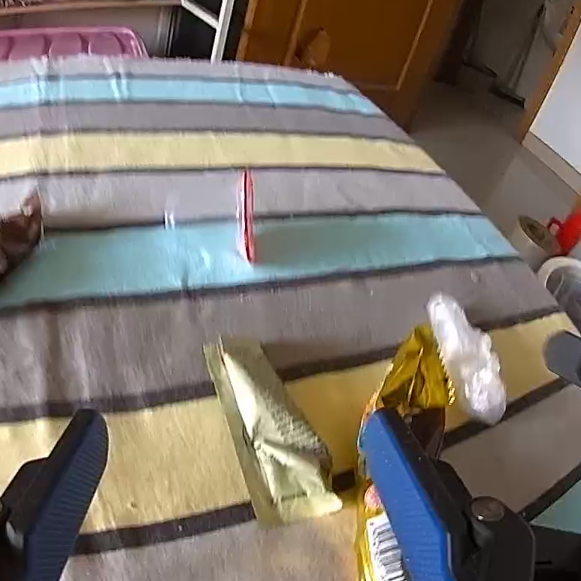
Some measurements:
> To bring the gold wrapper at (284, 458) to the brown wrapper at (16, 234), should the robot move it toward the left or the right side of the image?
left
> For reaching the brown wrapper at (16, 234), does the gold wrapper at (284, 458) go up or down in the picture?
up
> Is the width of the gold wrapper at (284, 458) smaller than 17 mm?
no
